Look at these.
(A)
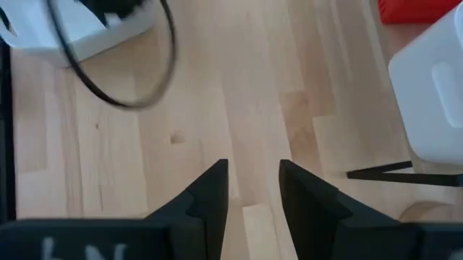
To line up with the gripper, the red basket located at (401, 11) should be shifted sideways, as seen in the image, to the left.
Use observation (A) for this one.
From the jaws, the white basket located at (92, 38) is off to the left as seen in the photo.
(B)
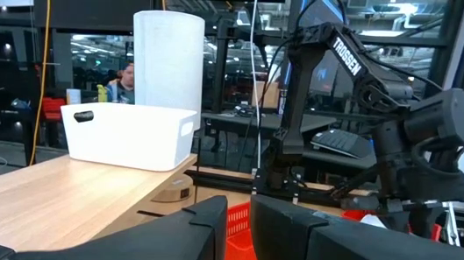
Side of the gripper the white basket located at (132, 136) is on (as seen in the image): left
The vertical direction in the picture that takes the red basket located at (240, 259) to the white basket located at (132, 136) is up.
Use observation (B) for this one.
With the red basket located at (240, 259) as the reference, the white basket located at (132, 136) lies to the left in the picture.
